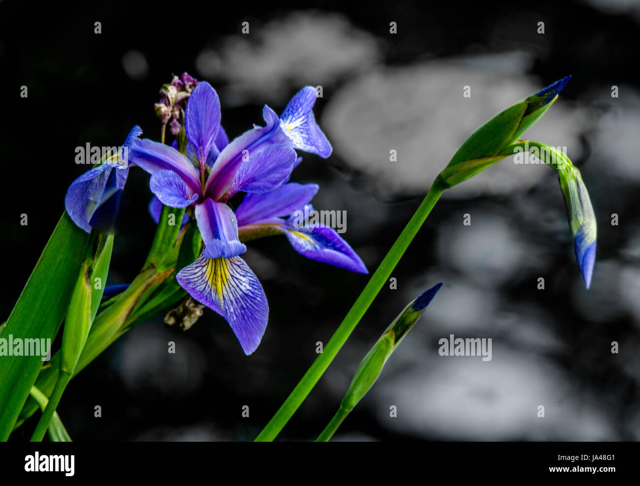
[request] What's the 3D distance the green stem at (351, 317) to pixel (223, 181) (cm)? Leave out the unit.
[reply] 6.9
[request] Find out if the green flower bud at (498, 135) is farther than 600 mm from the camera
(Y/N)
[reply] N.
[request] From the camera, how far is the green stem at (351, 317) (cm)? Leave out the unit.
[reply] 26.3
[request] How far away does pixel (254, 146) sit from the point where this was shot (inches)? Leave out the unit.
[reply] 11.3
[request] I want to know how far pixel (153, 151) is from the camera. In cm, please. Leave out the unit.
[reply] 27.2
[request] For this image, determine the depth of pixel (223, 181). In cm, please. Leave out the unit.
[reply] 28.4
